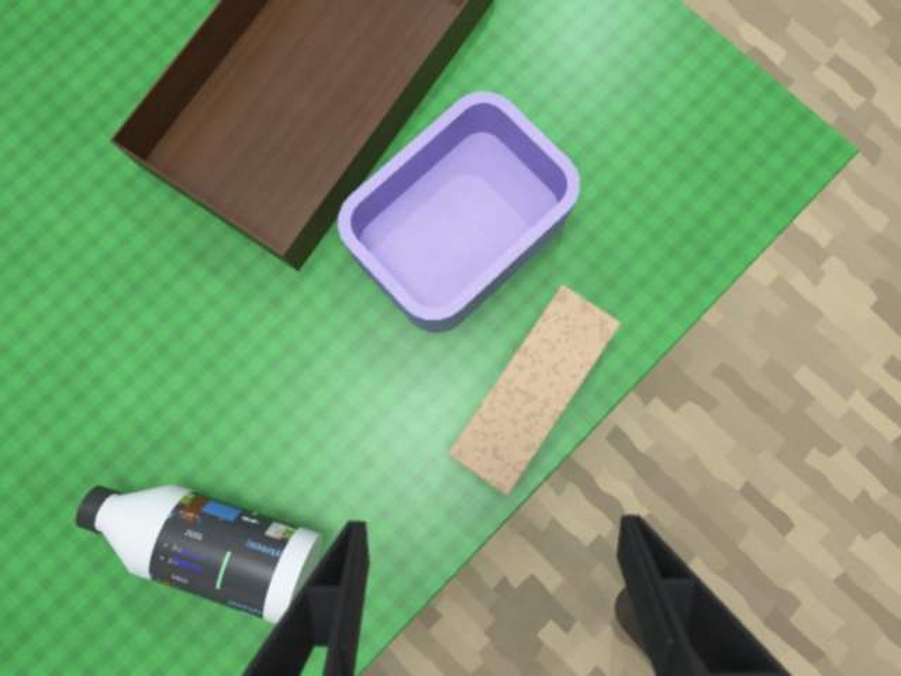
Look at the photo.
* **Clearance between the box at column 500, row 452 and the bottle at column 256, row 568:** 103 mm
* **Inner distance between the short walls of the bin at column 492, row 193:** 140 mm
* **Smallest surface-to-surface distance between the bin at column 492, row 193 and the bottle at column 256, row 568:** 162 mm
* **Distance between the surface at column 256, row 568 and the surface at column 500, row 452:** 173 mm
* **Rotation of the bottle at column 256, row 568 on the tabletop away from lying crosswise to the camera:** 18°
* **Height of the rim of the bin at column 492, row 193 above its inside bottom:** 45 mm
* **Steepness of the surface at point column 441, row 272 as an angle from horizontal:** 0°
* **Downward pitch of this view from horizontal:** 81°
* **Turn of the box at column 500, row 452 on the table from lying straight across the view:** 55°
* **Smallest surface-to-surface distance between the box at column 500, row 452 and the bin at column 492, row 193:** 34 mm
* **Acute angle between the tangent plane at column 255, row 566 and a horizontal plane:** 10°
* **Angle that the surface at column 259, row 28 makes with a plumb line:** 89°
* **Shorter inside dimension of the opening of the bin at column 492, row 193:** 96 mm
